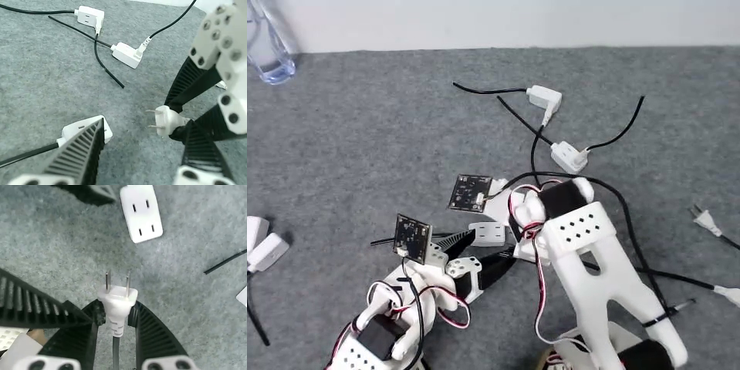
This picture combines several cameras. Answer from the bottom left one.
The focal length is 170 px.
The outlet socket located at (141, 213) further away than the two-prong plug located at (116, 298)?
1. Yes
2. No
1
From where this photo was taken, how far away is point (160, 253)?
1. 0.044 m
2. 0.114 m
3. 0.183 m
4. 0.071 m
3
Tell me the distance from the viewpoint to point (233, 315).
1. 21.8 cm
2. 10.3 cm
1
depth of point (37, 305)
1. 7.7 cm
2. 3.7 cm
1
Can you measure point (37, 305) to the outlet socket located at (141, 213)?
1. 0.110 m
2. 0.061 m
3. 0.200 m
1
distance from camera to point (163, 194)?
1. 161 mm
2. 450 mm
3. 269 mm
1
